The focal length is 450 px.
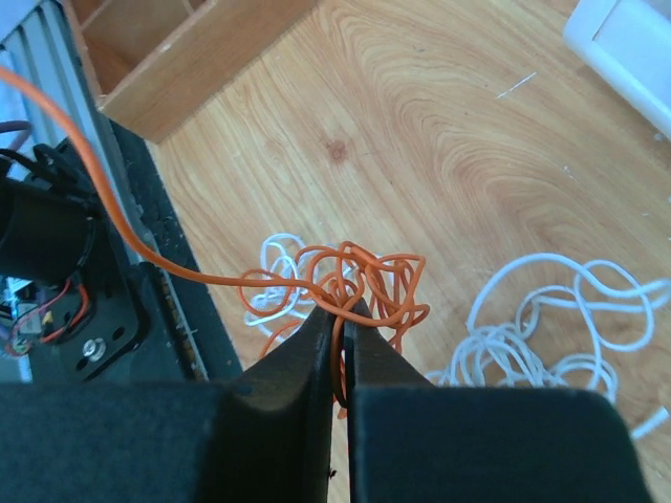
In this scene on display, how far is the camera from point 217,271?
0.287 metres

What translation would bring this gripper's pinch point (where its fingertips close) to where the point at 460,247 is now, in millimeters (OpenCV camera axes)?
(59, -20, 71)

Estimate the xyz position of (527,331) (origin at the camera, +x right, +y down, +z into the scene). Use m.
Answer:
(0.086, 0.036, 0.196)

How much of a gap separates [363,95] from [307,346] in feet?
0.680

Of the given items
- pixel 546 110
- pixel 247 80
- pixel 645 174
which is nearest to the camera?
pixel 645 174

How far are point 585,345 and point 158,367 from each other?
0.794 feet

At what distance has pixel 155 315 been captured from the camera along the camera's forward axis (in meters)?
0.302

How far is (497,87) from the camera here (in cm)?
23.3

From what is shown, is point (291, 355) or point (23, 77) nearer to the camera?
point (291, 355)

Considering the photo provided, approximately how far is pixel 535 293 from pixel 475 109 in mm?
103

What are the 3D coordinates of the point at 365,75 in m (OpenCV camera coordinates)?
(0.019, -0.107, 0.274)

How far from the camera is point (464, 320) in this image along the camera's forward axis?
210mm

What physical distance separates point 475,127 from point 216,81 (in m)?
0.189

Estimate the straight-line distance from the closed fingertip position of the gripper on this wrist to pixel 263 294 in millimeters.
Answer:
125

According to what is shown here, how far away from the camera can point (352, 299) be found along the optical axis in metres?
0.138

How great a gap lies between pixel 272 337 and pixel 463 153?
0.145 m

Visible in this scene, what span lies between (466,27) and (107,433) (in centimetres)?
27.4

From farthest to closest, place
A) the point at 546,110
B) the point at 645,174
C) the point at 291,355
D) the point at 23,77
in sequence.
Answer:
1. the point at 23,77
2. the point at 546,110
3. the point at 645,174
4. the point at 291,355

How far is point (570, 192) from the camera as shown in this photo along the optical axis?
0.666ft

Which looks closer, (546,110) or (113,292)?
(546,110)

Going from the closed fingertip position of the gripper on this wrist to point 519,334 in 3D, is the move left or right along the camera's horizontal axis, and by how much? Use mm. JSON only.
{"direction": "right", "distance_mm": 79}

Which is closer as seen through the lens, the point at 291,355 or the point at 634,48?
the point at 291,355

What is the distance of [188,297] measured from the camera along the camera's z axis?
1.003ft

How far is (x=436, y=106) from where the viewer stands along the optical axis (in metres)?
0.247

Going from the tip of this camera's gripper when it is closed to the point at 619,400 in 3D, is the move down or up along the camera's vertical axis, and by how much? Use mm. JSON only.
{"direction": "down", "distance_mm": 42}

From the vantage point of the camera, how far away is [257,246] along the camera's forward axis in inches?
10.94

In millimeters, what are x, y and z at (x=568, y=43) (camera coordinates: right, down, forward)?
(106, -94, 196)
